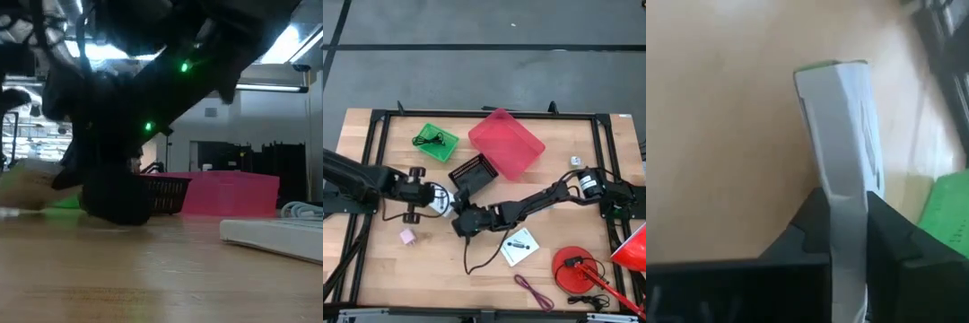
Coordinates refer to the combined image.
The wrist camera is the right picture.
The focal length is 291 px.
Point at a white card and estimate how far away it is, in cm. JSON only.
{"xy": [840, 126], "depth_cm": 7.8}
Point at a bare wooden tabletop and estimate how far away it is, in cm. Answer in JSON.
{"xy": [663, 135], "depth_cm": 10.1}
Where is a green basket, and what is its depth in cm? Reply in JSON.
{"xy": [965, 214], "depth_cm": 26.8}
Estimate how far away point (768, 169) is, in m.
0.140
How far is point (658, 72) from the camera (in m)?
0.101
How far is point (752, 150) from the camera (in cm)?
13.3
